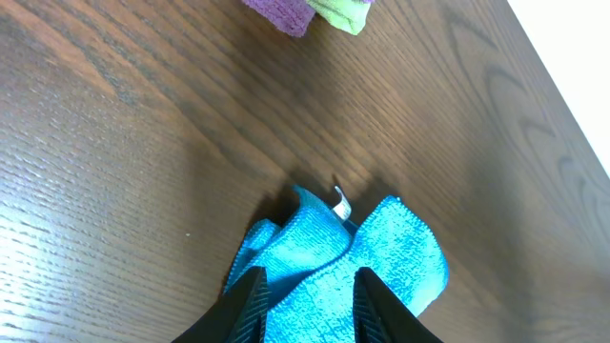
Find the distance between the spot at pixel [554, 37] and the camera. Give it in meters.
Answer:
0.413
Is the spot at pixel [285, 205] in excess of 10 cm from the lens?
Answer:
yes
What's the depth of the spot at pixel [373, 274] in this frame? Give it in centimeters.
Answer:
8.7
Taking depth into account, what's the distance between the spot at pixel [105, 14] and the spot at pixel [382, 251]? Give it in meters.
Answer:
0.223
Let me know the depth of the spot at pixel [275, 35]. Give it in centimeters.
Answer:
22.3
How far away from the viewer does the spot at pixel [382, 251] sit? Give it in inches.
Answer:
8.6
